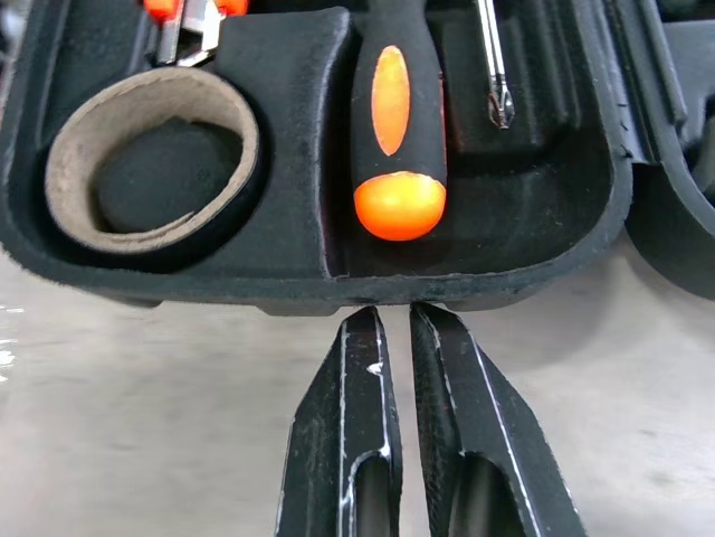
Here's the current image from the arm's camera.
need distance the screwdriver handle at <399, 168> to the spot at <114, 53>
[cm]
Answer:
10.5
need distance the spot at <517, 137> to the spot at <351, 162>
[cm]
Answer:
4.8
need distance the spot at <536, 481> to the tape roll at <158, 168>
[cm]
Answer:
12.5
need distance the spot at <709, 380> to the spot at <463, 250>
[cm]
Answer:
7.7
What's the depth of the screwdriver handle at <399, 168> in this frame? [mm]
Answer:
115
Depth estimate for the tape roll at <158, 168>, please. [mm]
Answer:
132
